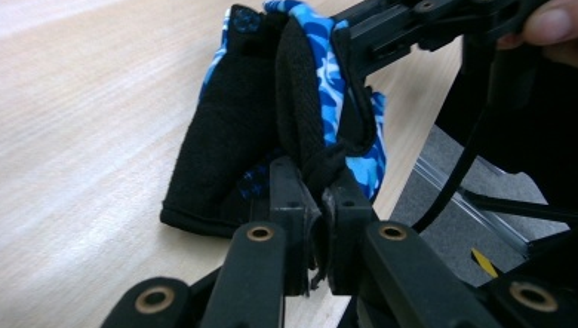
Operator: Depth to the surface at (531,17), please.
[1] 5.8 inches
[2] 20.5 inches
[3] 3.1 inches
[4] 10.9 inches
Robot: 1
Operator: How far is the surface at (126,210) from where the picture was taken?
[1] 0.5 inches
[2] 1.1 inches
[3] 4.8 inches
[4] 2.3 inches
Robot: 3
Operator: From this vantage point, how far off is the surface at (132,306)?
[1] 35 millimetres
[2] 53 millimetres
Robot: 2
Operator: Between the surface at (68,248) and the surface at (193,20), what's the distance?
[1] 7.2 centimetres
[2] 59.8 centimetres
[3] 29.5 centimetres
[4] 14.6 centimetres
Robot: 4
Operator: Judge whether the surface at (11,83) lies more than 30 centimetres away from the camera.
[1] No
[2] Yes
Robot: 1
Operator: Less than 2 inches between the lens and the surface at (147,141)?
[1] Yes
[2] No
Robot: 2
